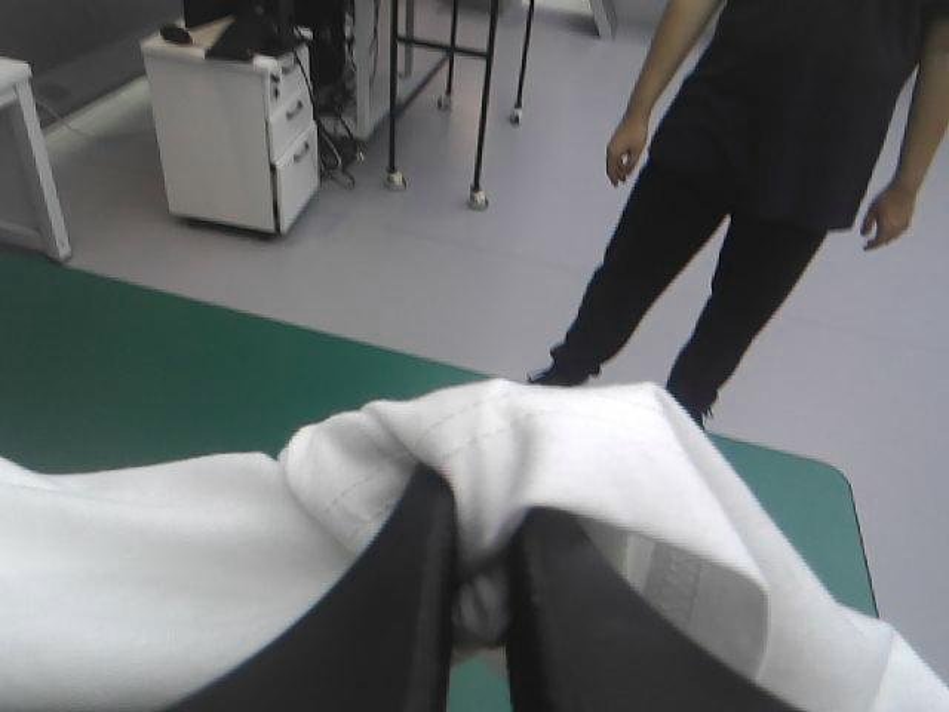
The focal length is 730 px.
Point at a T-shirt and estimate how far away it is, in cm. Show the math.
Pixel: (779, 117)
Edges: (711, 44), (887, 126)
Apparent span = √((887 - 711)² + (126 - 44)²) = 194 px
True span ≈ 30.9 cm
Distance from the camera = focal length × true span / apparent span = 730 × 30.9 / 194 = 116.3 cm
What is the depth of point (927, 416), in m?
2.09
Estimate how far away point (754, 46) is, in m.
1.12
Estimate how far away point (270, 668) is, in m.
0.07
